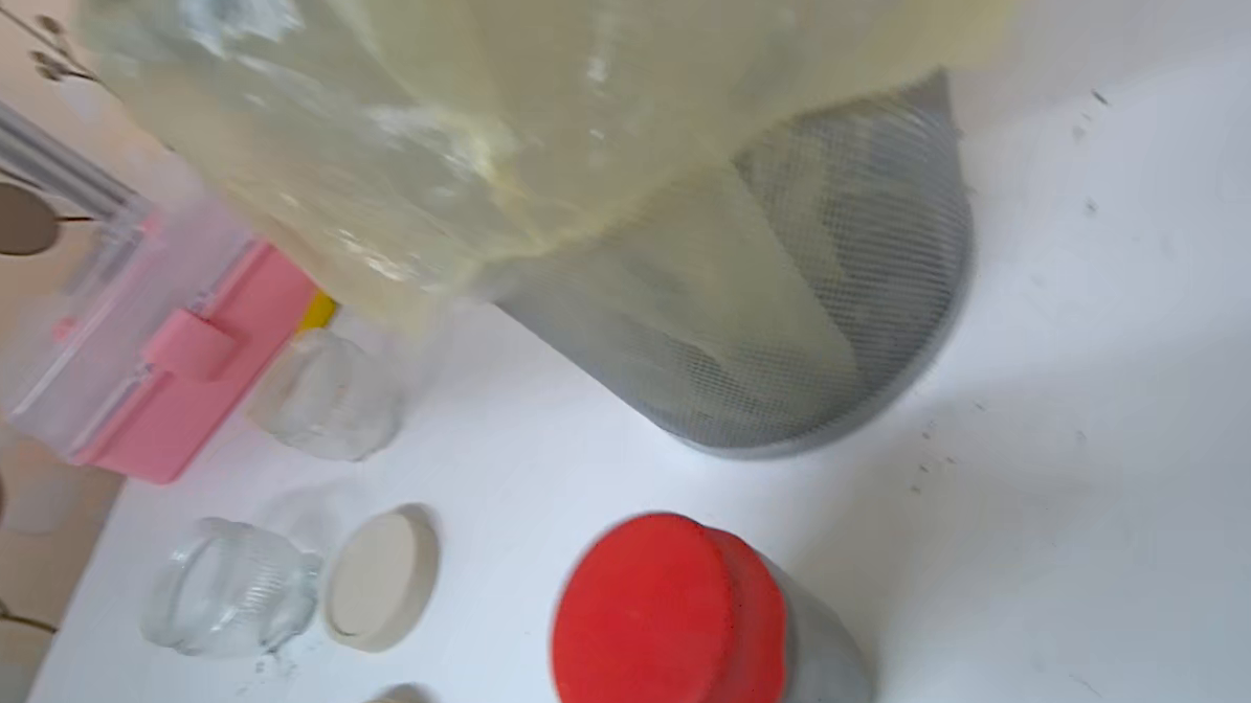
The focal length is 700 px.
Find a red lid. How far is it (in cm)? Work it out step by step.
Location: (670, 619)
Edge pixels: (565, 590), (781, 698)
Apparent size = √((781 − 565)² + (698 − 590)²) = 241 px
Actual size ≈ 7.2 cm
Distance = focal length × actual size ÷ apparent size = 700 × 7.2 ÷ 241 = 20.9 cm
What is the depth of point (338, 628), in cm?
44.4
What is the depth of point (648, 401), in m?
0.329
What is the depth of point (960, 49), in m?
0.196
